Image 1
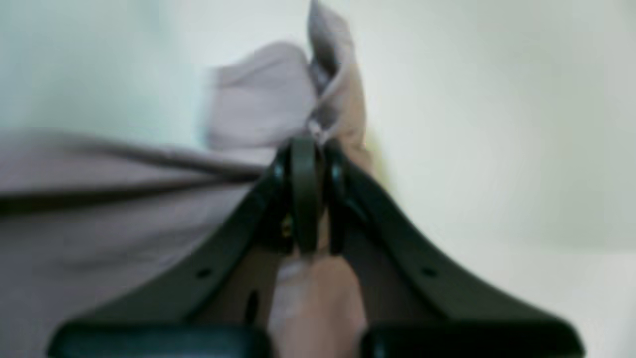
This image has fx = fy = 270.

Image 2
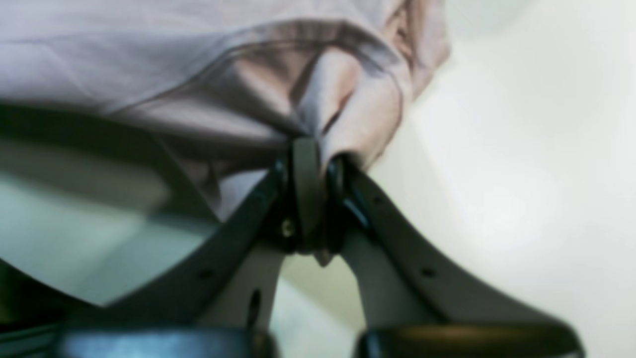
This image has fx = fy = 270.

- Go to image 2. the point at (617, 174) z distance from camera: 187 mm.
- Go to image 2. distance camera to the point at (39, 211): 189 mm.
